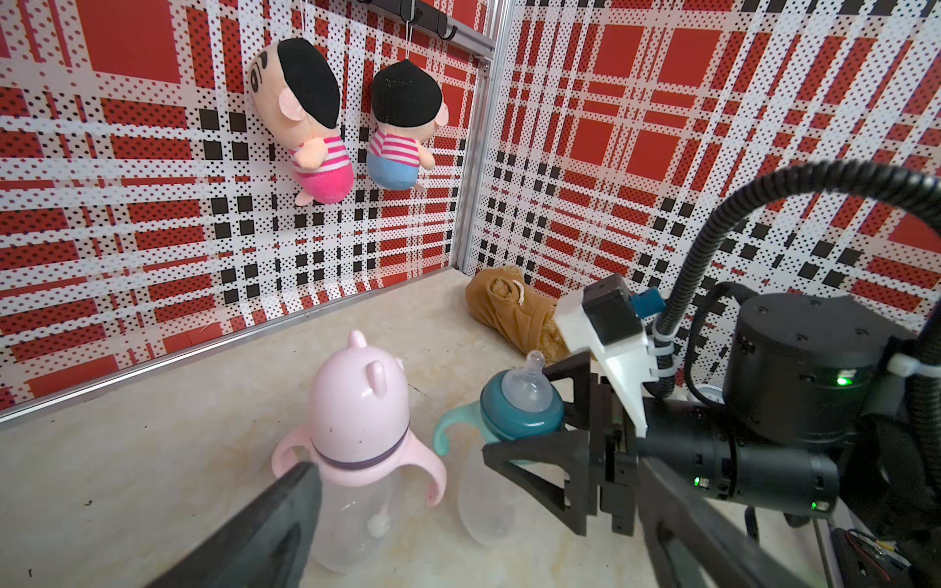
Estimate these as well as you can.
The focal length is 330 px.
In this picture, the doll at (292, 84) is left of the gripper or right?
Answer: Left
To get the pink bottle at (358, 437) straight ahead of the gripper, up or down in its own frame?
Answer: Down
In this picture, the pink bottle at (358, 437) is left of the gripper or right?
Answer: Left
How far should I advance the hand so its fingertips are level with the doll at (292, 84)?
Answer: 35.0 cm
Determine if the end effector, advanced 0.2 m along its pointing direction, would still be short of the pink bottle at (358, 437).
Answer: No
